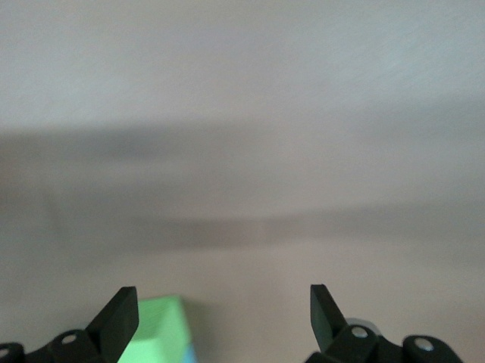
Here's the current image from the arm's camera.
Which way is the green block at (x=161, y=340), left or right of the gripper jaws? -> left
How far does the hand have to reach forward to get level with the green block at (x=161, y=340)? -> around 8.1 centimeters
